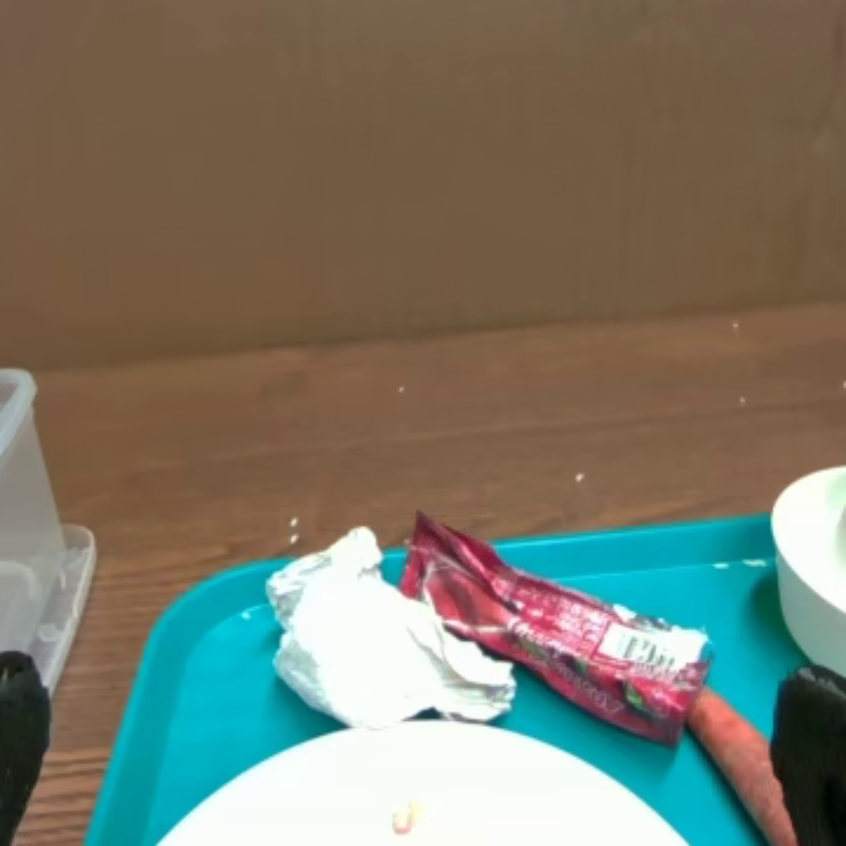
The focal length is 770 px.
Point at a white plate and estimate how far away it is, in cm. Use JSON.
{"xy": [501, 788], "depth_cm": 24.8}
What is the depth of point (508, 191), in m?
0.566
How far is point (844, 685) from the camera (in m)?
0.085
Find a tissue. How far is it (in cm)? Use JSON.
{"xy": [372, 661], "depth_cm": 28.1}
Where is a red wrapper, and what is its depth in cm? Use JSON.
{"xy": [595, 670], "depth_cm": 27.4}
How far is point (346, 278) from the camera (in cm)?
59.2
